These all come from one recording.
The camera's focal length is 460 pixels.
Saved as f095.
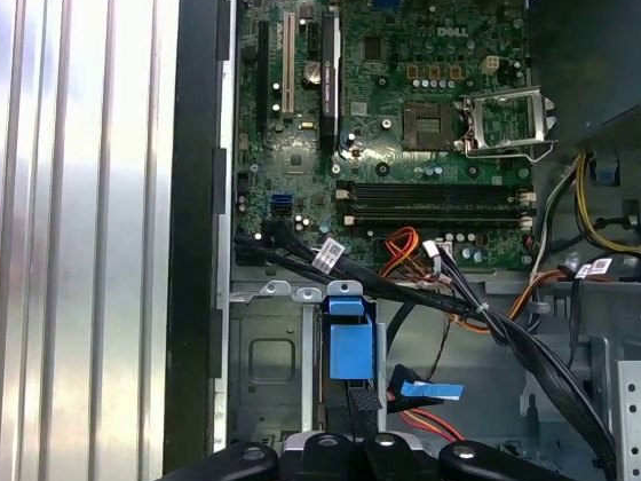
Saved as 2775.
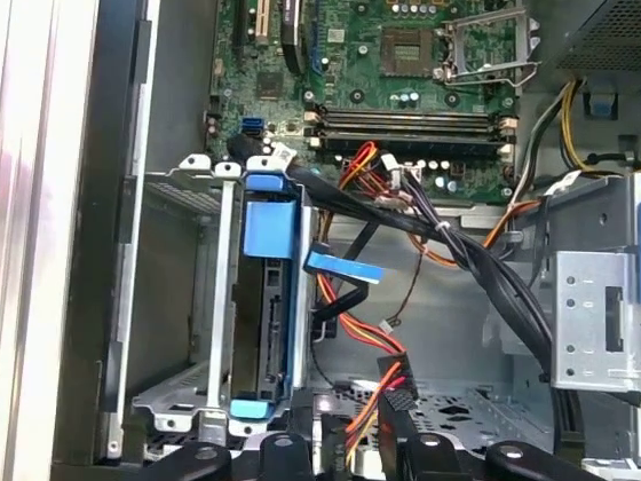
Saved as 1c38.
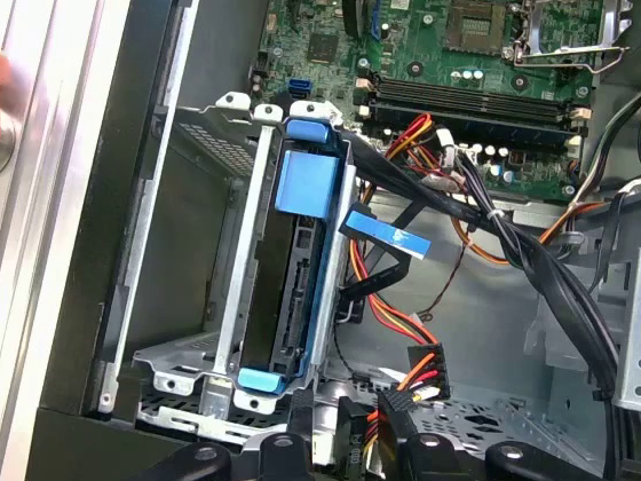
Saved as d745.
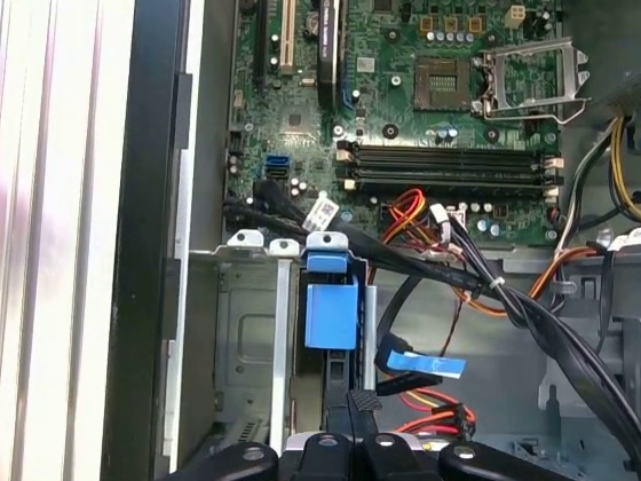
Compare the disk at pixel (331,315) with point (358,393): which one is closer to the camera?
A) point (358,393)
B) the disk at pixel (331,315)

A

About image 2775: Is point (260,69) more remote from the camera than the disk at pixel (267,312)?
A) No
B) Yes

B

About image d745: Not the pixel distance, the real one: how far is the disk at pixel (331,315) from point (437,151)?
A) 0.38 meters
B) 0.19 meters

B

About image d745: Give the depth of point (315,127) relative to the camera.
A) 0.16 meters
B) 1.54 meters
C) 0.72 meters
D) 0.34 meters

D

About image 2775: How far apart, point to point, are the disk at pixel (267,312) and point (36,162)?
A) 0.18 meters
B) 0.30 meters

B

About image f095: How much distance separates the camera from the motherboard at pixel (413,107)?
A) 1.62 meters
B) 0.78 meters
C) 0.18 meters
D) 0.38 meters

D

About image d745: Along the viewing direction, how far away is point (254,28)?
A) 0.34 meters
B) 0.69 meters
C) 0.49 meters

A

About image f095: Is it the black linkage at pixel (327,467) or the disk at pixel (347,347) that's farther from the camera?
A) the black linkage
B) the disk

B

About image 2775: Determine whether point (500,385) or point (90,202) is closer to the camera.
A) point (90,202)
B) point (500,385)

A

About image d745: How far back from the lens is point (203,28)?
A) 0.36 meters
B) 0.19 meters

B

